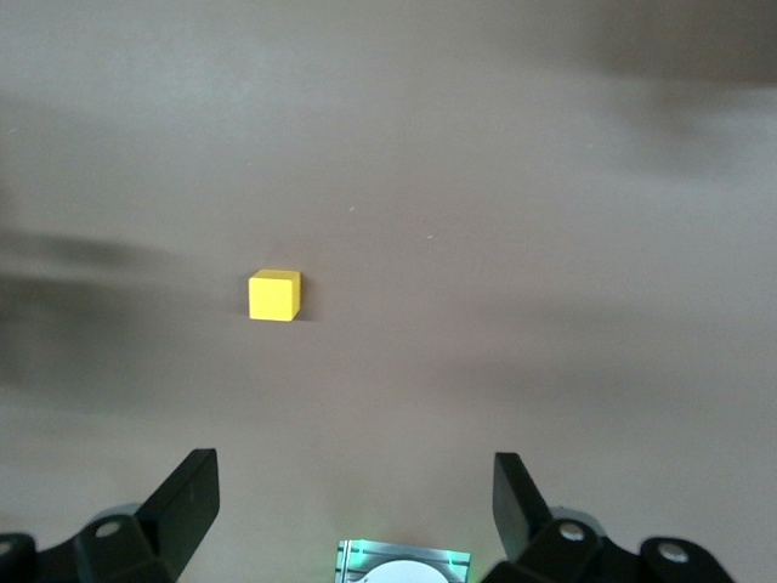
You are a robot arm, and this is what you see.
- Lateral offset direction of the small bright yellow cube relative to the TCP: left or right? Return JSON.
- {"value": "left"}
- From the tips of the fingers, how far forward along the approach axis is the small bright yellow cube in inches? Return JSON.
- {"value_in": 15.1}
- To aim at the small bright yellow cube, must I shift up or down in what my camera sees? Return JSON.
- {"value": "up"}
